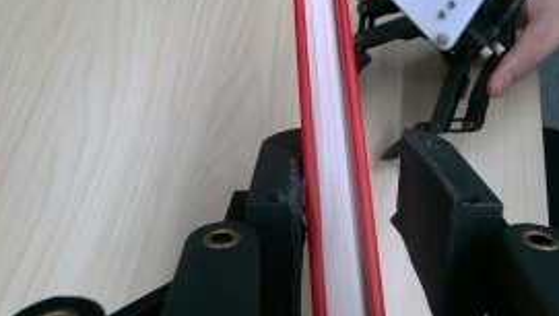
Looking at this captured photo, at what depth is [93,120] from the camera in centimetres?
35.7

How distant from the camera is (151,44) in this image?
1.247 ft

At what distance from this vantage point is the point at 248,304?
0.059 meters

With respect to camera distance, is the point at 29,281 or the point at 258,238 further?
the point at 29,281

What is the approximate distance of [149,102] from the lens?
0.361m

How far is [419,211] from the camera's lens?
9.1 centimetres

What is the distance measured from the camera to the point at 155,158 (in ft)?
1.130

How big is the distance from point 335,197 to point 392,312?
239 mm

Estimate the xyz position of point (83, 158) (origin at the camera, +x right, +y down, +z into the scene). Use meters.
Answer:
(-0.145, 0.000, 0.346)

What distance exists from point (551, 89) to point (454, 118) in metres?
1.003

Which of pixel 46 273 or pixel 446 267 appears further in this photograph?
pixel 46 273

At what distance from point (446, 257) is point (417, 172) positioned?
21 millimetres

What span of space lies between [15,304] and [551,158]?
47.5 centimetres

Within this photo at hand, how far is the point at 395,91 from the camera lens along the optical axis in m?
0.359

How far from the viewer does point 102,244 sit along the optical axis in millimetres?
322

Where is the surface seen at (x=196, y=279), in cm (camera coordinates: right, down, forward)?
(-1.1, 1.7, 6.4)

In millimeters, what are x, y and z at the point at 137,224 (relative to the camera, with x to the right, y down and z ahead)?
(-100, 46, 327)

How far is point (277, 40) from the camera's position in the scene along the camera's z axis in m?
0.379

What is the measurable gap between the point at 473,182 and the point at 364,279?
0.028m

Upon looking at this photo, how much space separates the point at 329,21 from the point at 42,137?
1.017 feet

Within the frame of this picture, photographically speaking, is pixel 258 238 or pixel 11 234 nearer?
pixel 258 238

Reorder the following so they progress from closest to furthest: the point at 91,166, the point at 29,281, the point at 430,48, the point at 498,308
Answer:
1. the point at 498,308
2. the point at 29,281
3. the point at 91,166
4. the point at 430,48

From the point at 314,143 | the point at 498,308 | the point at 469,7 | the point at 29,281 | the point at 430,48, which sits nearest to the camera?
the point at 498,308
